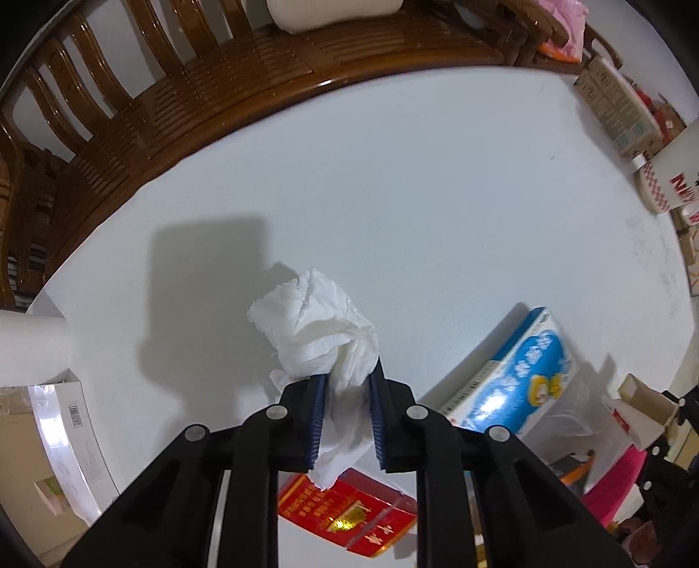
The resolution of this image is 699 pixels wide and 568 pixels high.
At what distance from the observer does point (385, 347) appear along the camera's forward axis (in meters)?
0.17

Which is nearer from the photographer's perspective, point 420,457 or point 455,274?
point 420,457

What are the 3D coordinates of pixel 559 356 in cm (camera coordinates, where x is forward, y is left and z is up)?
(13.8, -14.6, -4.3)

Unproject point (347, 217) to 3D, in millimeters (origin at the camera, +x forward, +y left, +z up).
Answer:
(176, -1, 51)

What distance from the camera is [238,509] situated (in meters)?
0.04

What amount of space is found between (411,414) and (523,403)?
11.6cm

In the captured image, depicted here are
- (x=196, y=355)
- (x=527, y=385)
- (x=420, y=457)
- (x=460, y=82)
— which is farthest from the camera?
(x=460, y=82)

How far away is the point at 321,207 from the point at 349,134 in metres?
0.07

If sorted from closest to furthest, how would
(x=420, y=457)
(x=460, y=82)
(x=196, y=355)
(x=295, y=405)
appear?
(x=420, y=457) → (x=295, y=405) → (x=196, y=355) → (x=460, y=82)

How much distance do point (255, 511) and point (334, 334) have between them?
0.244 feet

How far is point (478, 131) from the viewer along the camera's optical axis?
0.18 m

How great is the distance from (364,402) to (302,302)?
48 mm

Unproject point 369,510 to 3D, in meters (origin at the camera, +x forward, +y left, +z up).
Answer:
(0.130, -0.014, -0.139)

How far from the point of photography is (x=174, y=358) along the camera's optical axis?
0.17 meters

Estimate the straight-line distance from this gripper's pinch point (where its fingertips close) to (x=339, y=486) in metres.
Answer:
0.08

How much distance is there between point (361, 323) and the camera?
11.4cm

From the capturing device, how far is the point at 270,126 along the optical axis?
0.19 m

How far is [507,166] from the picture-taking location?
0.18 metres

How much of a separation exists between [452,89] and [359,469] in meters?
0.33

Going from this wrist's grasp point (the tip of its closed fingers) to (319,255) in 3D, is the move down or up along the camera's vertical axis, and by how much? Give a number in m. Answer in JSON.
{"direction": "up", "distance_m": 0.060}

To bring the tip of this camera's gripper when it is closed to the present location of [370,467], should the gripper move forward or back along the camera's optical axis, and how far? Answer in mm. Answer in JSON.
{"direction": "forward", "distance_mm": 25}

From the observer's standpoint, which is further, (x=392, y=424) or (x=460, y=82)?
(x=460, y=82)

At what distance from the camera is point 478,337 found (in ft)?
0.54

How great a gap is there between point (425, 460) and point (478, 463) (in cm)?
2.0

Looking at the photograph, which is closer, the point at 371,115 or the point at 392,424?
the point at 392,424

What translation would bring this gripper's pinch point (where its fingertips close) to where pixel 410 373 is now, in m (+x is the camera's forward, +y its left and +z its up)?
(0.032, -0.041, -0.016)

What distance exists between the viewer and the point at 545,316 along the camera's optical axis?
0.14m
